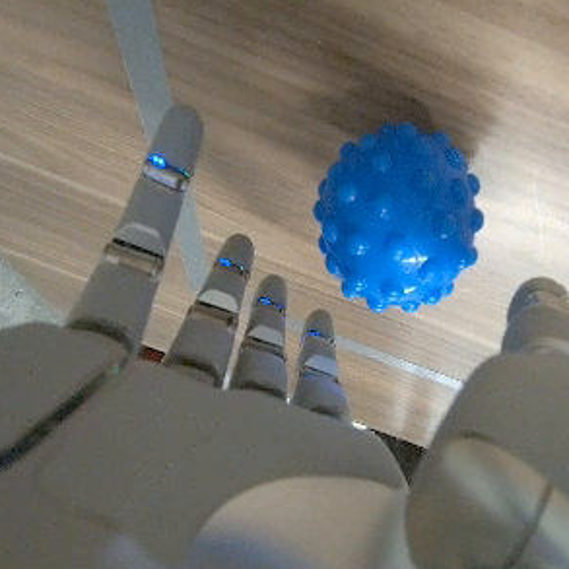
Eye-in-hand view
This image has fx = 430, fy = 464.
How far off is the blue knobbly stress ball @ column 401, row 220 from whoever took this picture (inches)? 5.1 inches
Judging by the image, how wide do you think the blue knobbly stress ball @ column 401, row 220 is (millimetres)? 54 millimetres
